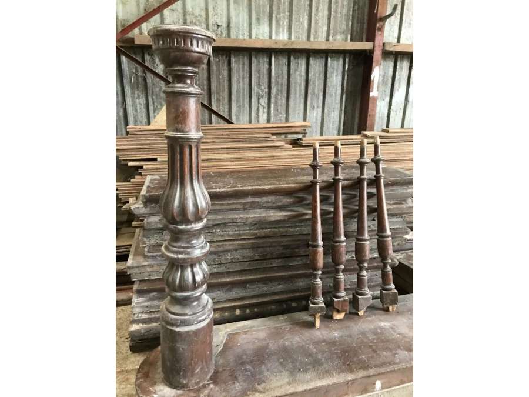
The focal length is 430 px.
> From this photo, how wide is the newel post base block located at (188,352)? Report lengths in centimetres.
16.4 centimetres
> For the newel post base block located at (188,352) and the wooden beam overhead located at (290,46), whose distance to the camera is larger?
The wooden beam overhead
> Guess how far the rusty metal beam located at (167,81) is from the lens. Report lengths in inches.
147.6 inches
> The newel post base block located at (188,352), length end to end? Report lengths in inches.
12.0 inches
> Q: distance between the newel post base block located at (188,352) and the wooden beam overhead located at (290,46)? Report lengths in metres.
3.290 metres
